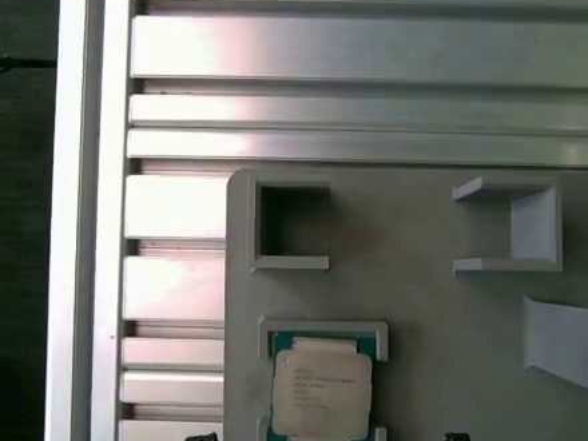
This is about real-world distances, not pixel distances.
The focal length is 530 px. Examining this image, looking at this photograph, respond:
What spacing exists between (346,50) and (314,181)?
0.085 meters

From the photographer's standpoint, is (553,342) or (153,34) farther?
(153,34)

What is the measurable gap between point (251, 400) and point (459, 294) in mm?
109

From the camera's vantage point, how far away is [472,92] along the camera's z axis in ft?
0.863

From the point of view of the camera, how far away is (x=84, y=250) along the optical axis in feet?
0.858

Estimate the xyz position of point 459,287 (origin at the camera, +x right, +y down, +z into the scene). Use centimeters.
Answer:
(7.8, 3.2, 24.8)

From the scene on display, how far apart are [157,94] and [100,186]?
5.4 cm

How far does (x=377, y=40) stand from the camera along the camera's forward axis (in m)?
0.265

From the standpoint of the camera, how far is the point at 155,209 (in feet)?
0.857

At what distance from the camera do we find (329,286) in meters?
0.249

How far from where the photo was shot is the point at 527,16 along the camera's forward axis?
0.882 ft

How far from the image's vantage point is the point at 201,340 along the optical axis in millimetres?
256

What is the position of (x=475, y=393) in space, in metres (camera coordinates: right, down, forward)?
(0.085, 0.081, 0.245)

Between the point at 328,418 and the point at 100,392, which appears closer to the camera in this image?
the point at 328,418

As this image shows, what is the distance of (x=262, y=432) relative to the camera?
23.3 cm

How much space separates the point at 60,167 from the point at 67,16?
0.249ft

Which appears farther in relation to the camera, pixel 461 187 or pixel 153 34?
pixel 153 34
